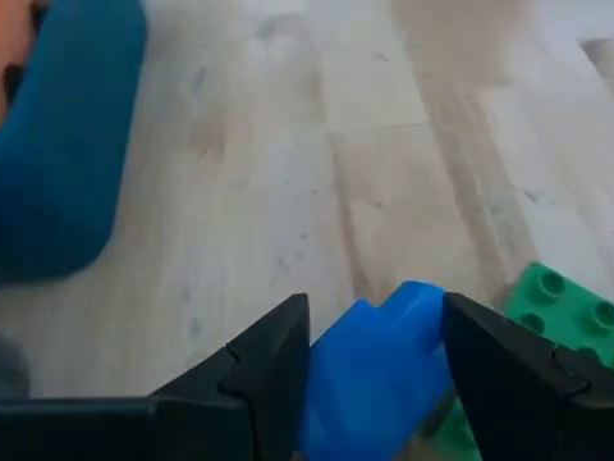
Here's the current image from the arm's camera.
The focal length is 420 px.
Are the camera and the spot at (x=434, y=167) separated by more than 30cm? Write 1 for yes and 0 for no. 0
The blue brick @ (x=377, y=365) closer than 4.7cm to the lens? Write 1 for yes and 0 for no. 0
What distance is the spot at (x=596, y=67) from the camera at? 20.0cm
